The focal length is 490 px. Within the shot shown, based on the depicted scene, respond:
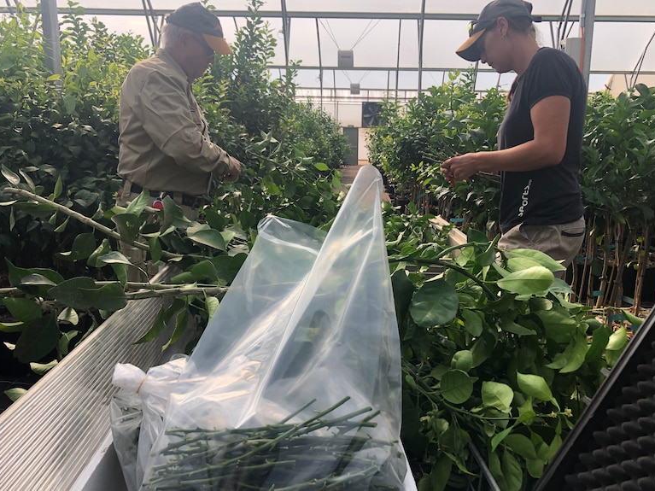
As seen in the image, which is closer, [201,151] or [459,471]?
[459,471]

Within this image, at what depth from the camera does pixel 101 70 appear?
136 inches

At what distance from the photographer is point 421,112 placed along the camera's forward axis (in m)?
5.81

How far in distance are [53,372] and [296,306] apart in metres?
0.38

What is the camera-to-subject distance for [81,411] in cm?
68

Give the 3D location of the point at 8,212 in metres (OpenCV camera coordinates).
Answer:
(-1.67, -0.17, 2.59)

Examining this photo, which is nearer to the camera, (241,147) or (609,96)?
(241,147)

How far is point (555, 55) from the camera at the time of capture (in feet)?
5.81

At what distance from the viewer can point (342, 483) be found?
46 centimetres

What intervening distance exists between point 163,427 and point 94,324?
0.49m

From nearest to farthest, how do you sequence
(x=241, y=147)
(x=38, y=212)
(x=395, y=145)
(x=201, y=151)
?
(x=38, y=212), (x=201, y=151), (x=241, y=147), (x=395, y=145)

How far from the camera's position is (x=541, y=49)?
181 cm

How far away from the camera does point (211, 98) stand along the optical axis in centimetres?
383

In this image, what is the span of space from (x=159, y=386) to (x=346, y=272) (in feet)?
0.84

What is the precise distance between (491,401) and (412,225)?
0.88 m

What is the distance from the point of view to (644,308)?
12.0ft

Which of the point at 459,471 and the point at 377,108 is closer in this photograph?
the point at 459,471

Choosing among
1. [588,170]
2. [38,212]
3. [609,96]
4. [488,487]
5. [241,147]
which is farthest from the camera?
[609,96]

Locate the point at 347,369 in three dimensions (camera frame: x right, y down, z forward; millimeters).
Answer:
(22, 132, 521)

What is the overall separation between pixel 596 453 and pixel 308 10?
1240 centimetres

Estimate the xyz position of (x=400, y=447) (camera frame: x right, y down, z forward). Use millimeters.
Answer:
(81, 222, 538)

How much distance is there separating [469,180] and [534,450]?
7.67ft

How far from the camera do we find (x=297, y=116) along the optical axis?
8103mm
